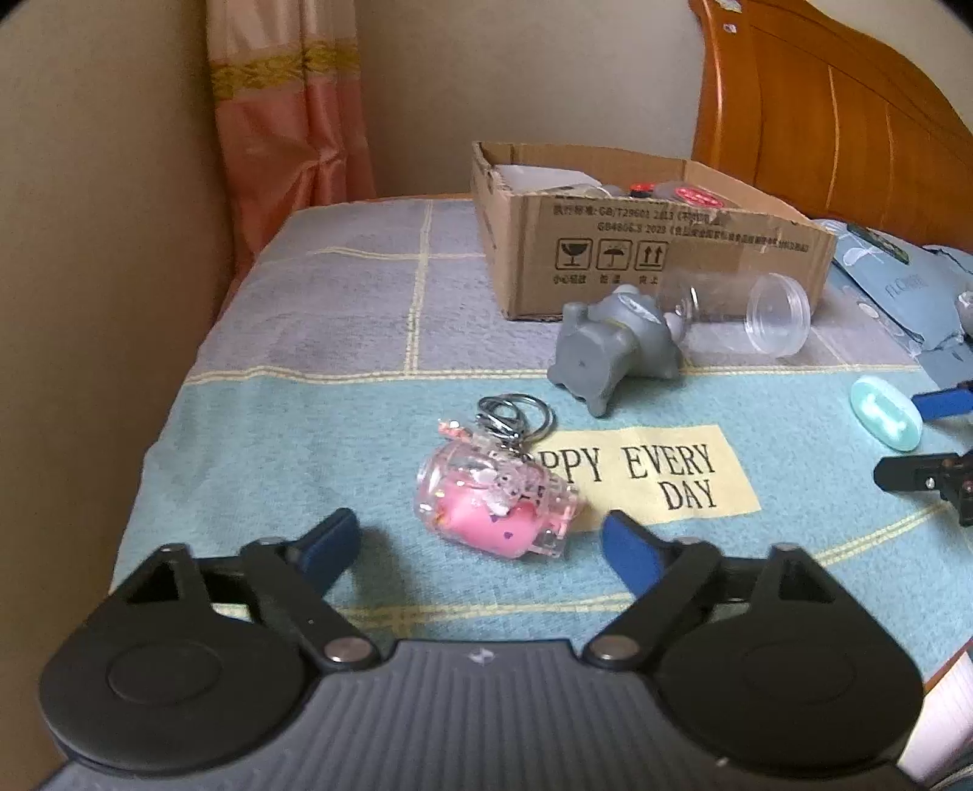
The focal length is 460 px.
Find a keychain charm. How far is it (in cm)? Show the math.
Position in the image: (484, 495)
Opposite edges: (437, 449), (579, 497)
Apparent span = √((579 - 437)² + (497 - 449)²) = 150 px
Actual span ≈ 4.8 cm
Distance from the camera = focal length · actual span / apparent span = 460 · 4.8 / 150 = 14.7 cm
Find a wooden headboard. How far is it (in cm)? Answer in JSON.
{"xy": [815, 114], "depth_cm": 64.0}
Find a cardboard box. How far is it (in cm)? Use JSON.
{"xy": [555, 251], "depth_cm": 23.2}
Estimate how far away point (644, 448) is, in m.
0.189
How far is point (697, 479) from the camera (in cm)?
17.7
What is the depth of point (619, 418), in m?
0.204
